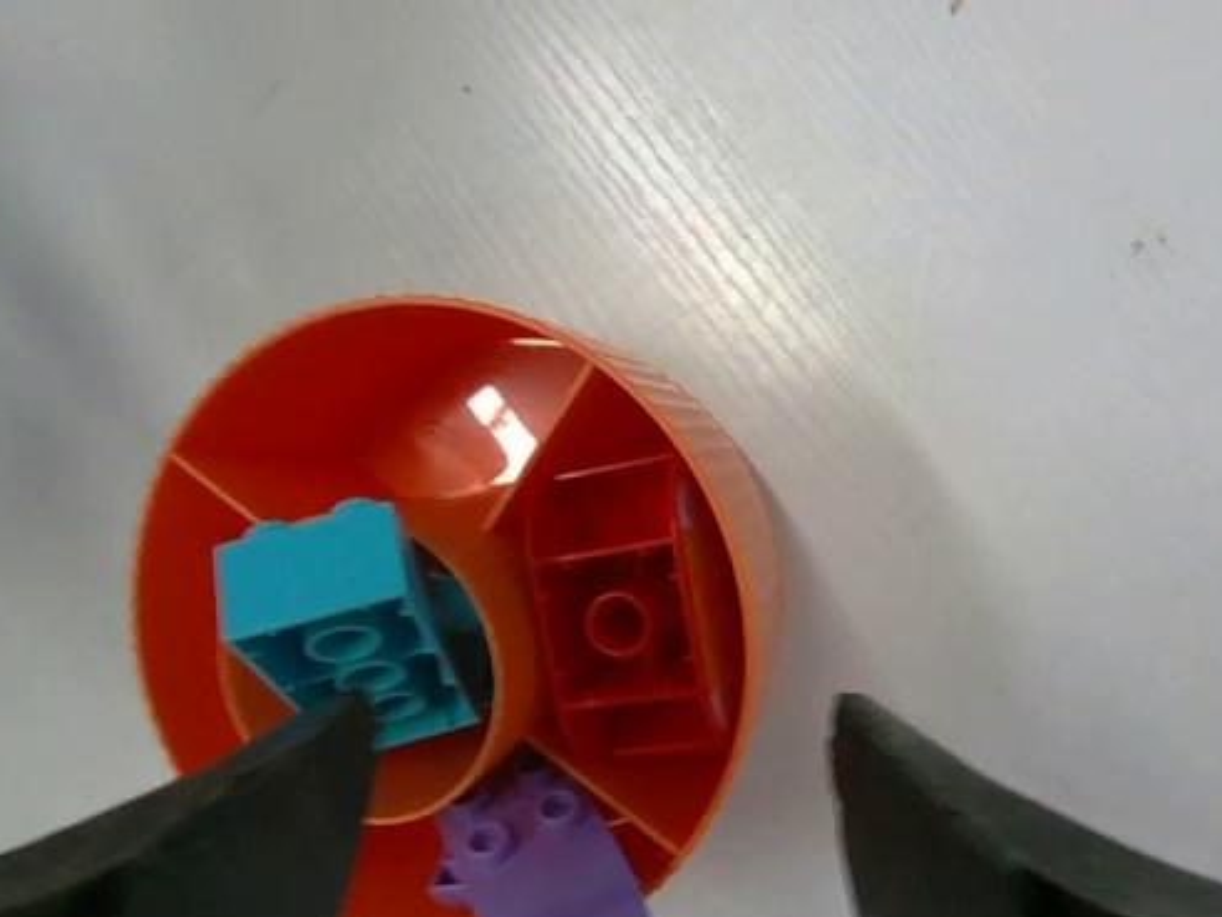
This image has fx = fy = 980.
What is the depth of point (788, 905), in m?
0.296
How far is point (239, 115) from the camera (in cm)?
31.0
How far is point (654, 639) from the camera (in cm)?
19.4
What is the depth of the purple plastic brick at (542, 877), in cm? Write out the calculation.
Real span ~ 3.1 cm
Edges: (473, 913), (614, 840)
Span in pixels = sqrt((614 - 473)**2 + (913 - 840)**2) = 159 px
Depth = focal length * real span / span in pixels = 980 * 3.1 / 159 = 19.1 cm
